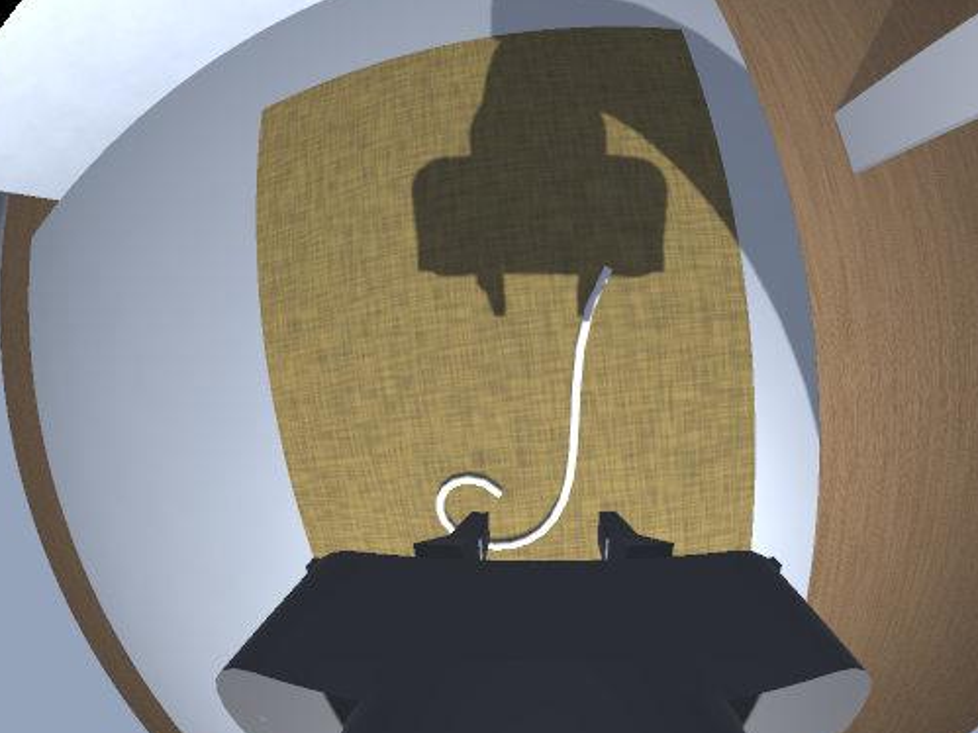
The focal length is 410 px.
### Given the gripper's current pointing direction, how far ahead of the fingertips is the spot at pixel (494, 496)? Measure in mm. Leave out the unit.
133

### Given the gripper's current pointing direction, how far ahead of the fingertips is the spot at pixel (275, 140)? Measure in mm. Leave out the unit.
141

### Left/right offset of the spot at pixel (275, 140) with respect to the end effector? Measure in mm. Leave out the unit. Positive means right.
-219

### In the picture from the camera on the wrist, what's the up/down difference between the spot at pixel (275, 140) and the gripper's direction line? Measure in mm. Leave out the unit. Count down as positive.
-243

